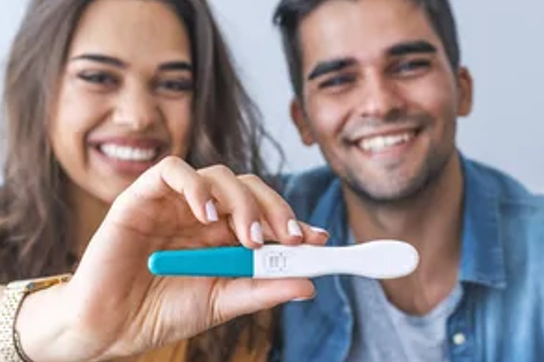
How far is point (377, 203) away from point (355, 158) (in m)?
0.05

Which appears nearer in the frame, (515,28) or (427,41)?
(427,41)

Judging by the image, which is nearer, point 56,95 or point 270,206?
point 270,206

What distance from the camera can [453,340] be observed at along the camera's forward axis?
1095 millimetres

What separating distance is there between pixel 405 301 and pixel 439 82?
0.24m

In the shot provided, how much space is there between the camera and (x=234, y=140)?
1170mm

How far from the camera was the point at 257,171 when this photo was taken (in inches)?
48.3

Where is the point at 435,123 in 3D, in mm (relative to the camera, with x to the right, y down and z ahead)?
(175, -62, 1133)

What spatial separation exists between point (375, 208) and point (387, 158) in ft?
0.23

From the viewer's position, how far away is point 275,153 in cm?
178

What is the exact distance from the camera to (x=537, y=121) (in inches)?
77.0

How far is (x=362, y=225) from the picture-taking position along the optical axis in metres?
1.19

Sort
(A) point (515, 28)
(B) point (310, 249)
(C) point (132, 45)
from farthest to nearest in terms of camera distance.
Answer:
(A) point (515, 28) > (C) point (132, 45) > (B) point (310, 249)

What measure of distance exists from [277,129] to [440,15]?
2.07 ft

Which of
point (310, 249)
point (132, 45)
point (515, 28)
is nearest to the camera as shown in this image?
point (310, 249)

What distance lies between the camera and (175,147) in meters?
1.09

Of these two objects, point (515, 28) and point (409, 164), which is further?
point (515, 28)

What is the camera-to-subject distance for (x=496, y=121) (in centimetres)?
193

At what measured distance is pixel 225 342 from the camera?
3.58 ft

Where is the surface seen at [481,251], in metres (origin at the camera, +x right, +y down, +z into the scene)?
(0.22, 0.08, 1.12)

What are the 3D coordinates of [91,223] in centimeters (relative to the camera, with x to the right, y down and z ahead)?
(-19, 5, 114)

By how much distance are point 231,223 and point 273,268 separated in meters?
0.09

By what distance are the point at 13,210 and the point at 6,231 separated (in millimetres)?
24
